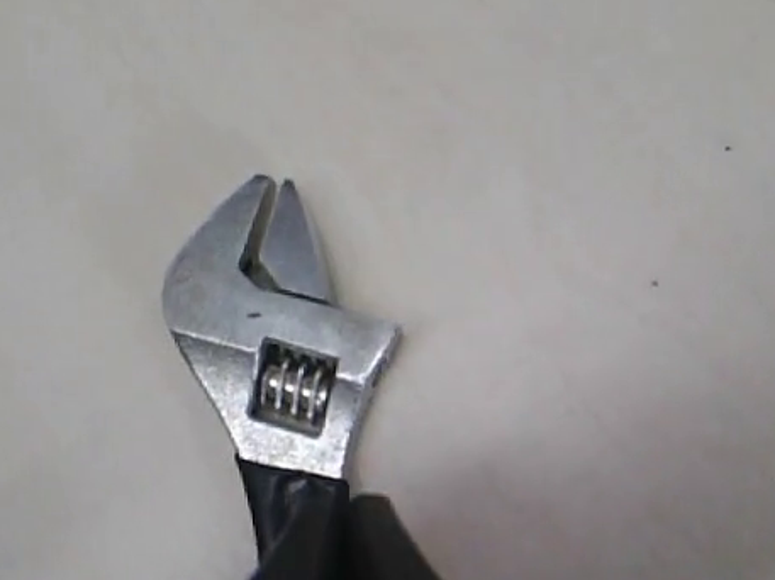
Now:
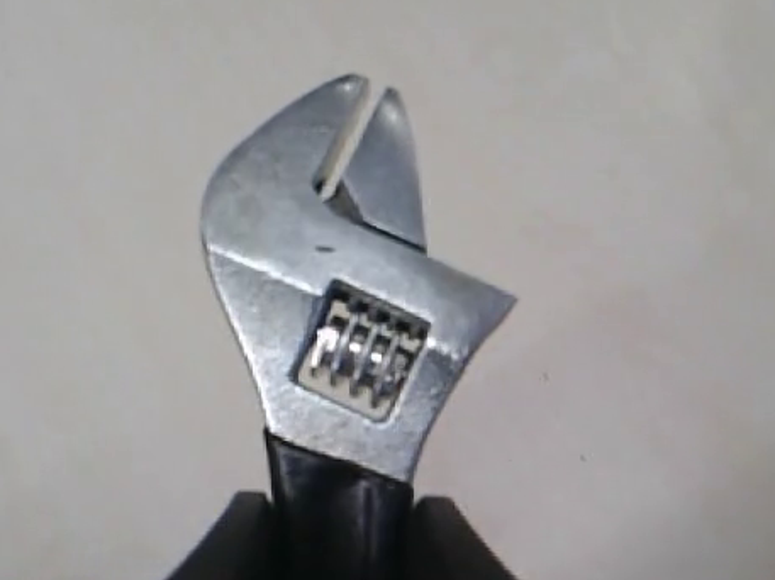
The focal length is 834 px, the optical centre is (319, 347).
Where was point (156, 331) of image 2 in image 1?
[10, 99]
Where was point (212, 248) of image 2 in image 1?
moved
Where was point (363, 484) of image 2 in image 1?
moved
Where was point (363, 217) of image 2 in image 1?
moved
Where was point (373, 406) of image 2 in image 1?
moved
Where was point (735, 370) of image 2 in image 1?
out of view
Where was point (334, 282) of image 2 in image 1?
moved
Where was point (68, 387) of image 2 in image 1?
out of view
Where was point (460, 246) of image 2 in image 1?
out of view
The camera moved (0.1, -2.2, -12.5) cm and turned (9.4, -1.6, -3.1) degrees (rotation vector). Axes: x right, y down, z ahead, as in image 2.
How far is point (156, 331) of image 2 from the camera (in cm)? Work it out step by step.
In image 1: (10, 99)
Lens distortion: small
With the camera's turn undone = (10, 99) rotated by (-9.4, 1.6, 3.1) degrees = (56, 229)
Parallax in y = 229 - 331 = -102 px
Pixels from centre = 229 - 347 = -118 px
Depth = (focal length × move down - pixels from centre × move ahead) / parallax = (834 × (-2.2) - (-118) × (-12.5)) / (-102) = (-1834.8 - 1475) / (-102) = -3309.8 / (-102) = 32.4 cm
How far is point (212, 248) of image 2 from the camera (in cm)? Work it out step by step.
In image 1: it moved, so can't triangulate
Estimated depth ≈ 11.1 cm
